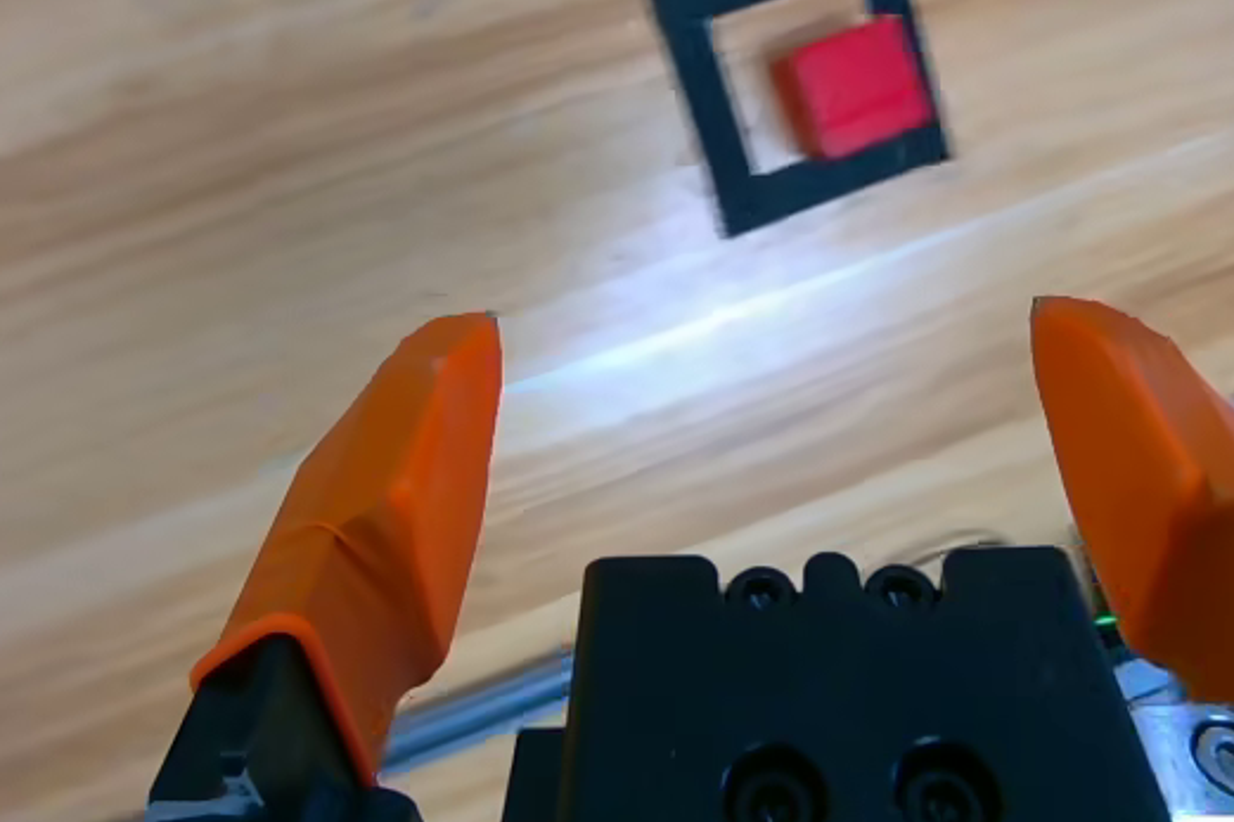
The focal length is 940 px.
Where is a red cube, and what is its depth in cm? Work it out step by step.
Position in the image: (851, 88)
Endpoints: (833, 37), (875, 143)
Size in pixels = sqrt((875 - 833)**2 + (143 - 37)**2) = 114 px
Real size ~ 4.0 cm
Distance = focal length * real size / size in pixels = 940 * 4.0 / 114 = 33.0 cm
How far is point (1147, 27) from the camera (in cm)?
39.1
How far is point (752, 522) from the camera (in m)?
0.39
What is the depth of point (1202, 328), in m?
0.42
